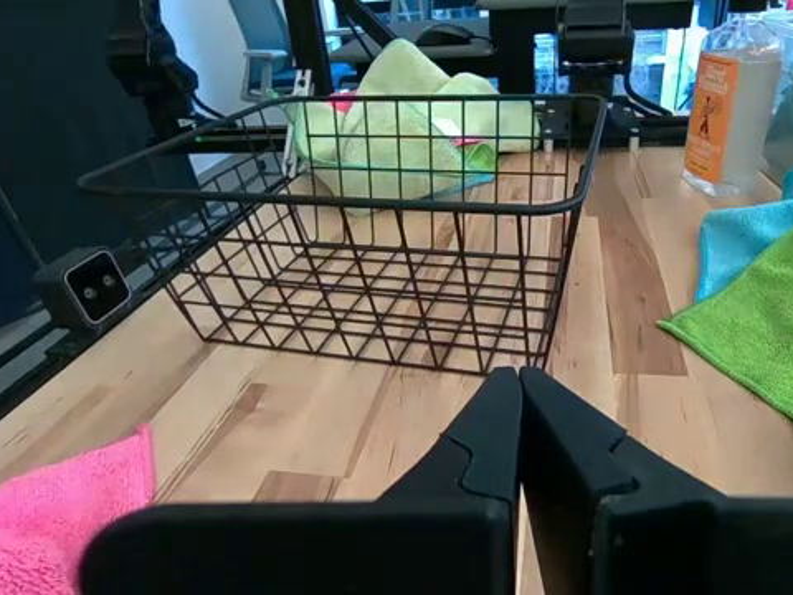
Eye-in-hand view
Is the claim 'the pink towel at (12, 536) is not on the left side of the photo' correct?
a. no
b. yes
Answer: a
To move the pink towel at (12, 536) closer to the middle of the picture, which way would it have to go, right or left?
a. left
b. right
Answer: b
